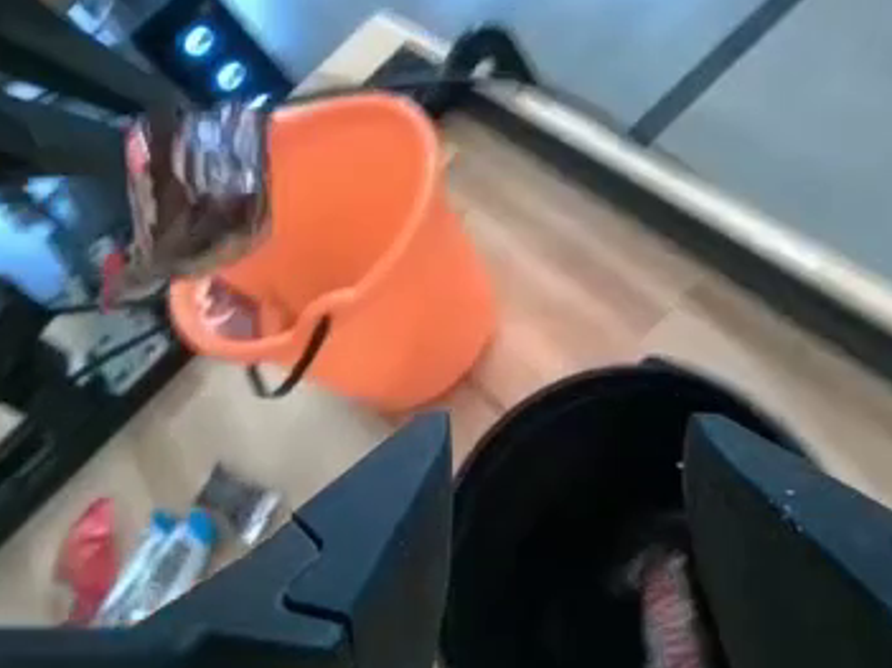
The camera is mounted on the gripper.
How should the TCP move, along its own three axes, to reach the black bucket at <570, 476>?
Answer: right by 15 millimetres / down by 132 millimetres / forward by 213 millimetres
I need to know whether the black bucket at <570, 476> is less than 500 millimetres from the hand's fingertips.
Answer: yes
